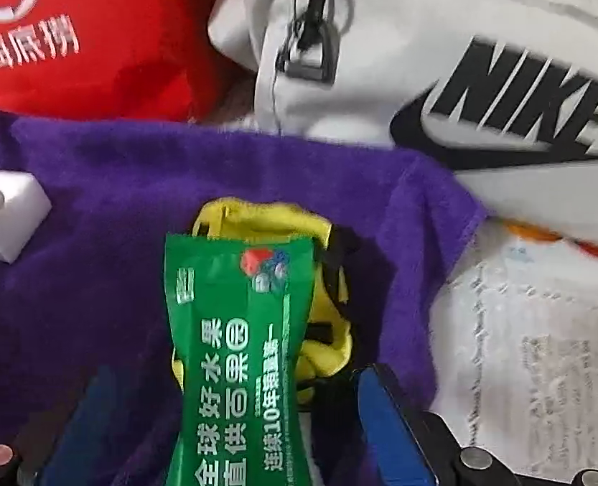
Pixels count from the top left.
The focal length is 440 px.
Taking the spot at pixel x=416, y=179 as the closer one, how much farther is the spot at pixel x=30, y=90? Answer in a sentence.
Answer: It's 68 millimetres deeper.
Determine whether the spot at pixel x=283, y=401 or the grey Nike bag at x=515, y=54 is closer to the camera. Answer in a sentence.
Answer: The spot at pixel x=283, y=401 is nearer the lens.
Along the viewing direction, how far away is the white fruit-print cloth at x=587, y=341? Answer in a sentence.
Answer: The depth is 187 millimetres.
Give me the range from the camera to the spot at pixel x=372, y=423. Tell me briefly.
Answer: Close to 104 millimetres.
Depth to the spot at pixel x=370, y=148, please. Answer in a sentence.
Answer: It's about 223 millimetres away.
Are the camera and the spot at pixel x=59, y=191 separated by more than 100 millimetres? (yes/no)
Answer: yes
